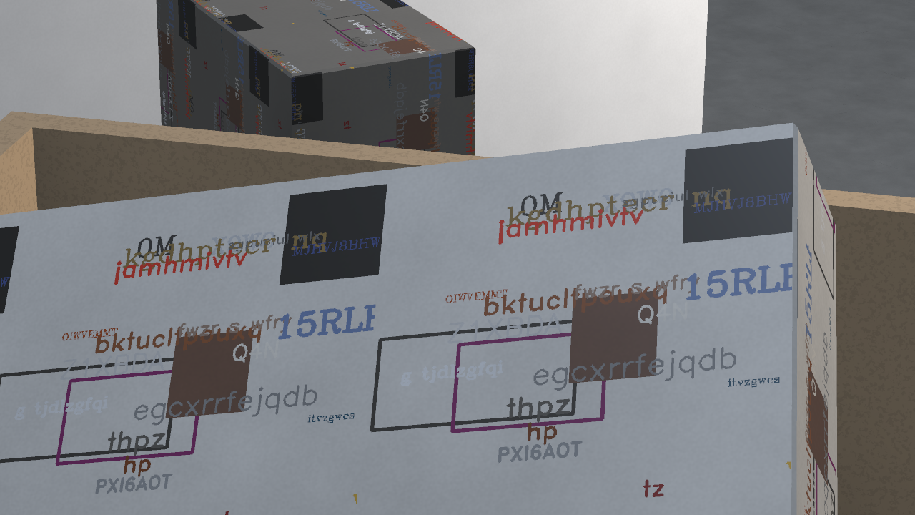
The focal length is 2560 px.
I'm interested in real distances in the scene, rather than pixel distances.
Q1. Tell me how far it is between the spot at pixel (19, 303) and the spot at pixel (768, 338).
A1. 16.7 cm

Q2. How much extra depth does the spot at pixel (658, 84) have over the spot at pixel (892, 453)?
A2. 35.0 cm

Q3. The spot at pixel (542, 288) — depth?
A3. 51.4 cm

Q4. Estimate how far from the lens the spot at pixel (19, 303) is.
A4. 55.5 cm

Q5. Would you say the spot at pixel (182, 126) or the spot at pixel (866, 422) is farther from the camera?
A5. the spot at pixel (182, 126)

